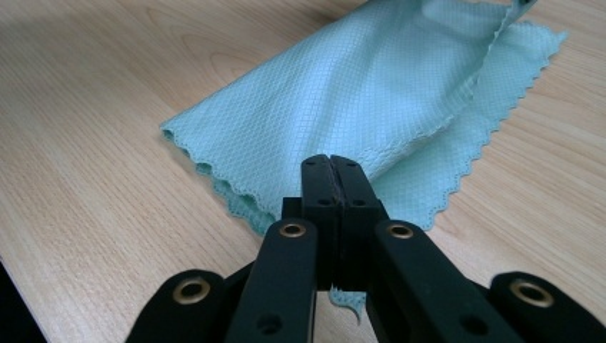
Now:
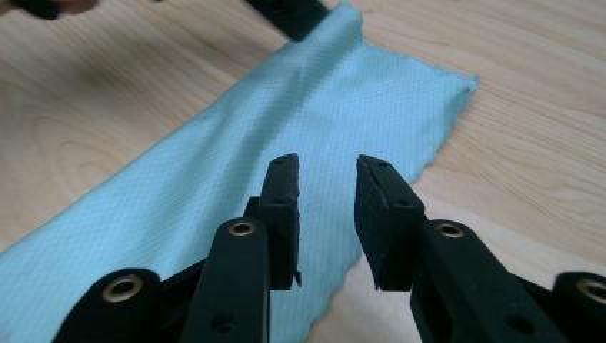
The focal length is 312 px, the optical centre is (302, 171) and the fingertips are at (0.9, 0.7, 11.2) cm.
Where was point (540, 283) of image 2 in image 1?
out of view
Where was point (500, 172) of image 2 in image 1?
[593, 101]
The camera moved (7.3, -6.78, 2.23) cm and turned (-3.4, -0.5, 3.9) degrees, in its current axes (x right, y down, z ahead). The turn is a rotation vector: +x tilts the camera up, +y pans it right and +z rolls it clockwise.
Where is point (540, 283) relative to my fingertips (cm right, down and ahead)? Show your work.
Match in image 1: out of view, so can't triangulate
Estimated depth ≈ 13.5 cm
Right of the camera = (x − centre x) × depth ÷ focal length = (540 − 302) × 13.5 ÷ 312 = 10.3 cm
Down from the camera = (y − centre y) × depth ÷ focal length = (283 − 171) × 13.5 ÷ 312 = 4.8 cm
From the fingertips = (right, down, depth) − fingertips = (10.3, 4.8, 13.5) − (0.9, 0.7, 11.2) = (9.4, 4.1, 2.3) cm
If I closed now, would that point be between the fingertips? no
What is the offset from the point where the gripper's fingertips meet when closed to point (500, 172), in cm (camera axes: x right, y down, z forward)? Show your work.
Match in image 1: (593, 101)
Lens distortion: small
Without the rotation = (593, 101) rotated by (3.4, 0.5, -3.9) degrees = (597, 60)
Disparity in y = 60 − 172 = -112 px
Pixels from centre = 60 − 171 = -111 px
Depth = (focal length × move down − pixels from centre × move ahead) ÷ disparity = (312 × (-6.78) − (-111) × 2.23) ÷ (-112) = (-2115.36 − (-247.53)) ÷ (-112) = -1867.83 ÷ (-112) = 16.7 cm
Right of the camera = (x − centre x) × depth ÷ focal length = (500 − 302) × 16.7 ÷ 312 = 10.6 cm
Down from the camera = (y − centre y) × depth ÷ focal length = (172 − 171) × 16.7 ÷ 312 = 0.1 cm
From the fingertips = (right, down, depth) − fingertips = (10.6, 0.1, 16.7) − (0.9, 0.7, 11.2) = (9.7, -0.6, 5.5) cm
If I closed now, would that point be between the fingertips? no
